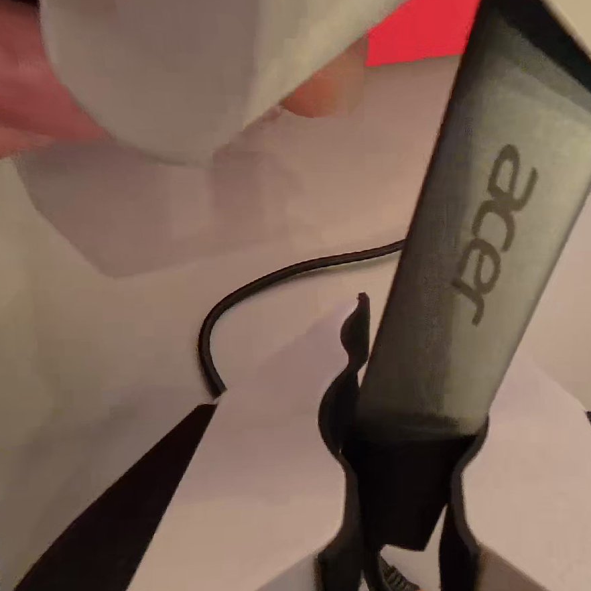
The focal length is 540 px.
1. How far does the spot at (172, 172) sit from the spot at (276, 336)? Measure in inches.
4 in.
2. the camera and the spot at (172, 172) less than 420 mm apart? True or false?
True.
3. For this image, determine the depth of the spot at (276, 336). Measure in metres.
0.24 m.
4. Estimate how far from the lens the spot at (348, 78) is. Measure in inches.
4 in.
